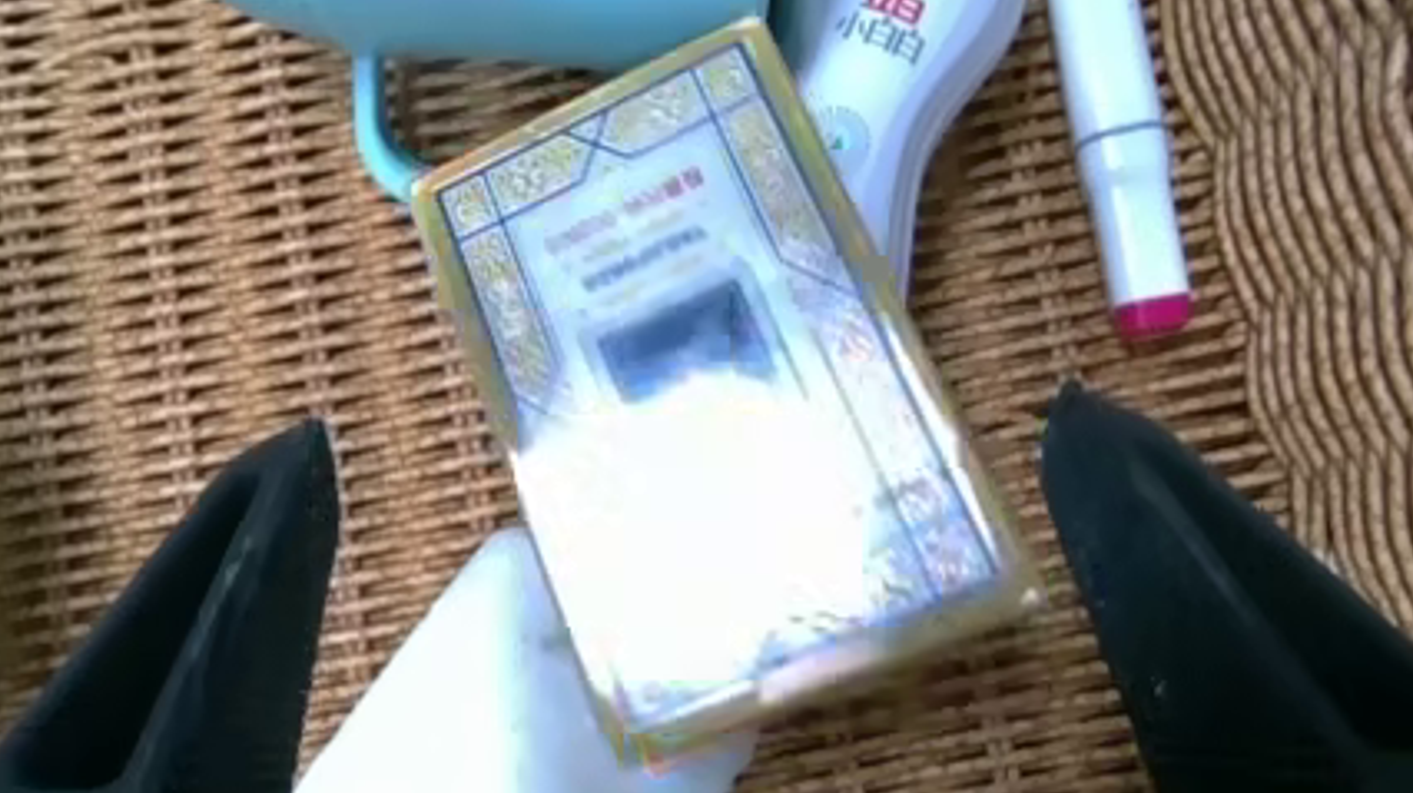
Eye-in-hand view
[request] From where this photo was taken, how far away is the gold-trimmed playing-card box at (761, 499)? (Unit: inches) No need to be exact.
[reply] around 6 inches
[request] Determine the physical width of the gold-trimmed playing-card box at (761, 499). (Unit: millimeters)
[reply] around 56 millimeters
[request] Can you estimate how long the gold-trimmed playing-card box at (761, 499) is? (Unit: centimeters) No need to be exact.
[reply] around 9 centimeters
